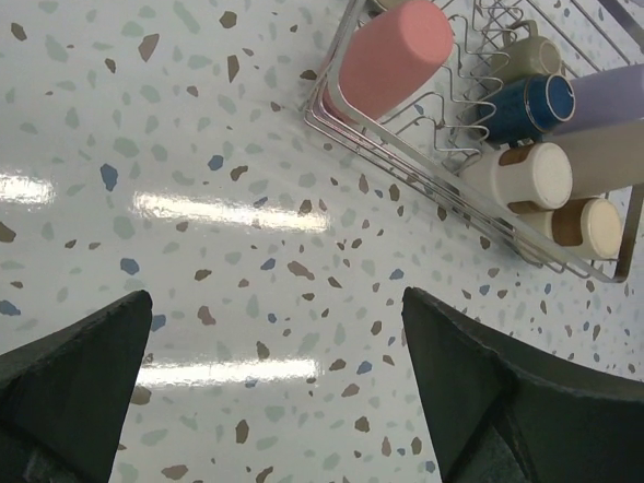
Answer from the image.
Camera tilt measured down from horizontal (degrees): 61
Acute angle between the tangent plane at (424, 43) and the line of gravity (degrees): 86
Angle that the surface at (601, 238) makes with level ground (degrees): 1
